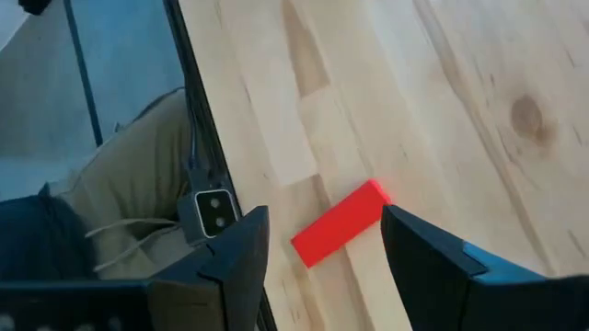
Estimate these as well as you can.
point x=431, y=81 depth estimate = 8.9 inches
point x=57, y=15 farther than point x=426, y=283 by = 78.9 inches
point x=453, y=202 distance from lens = 8.7 inches
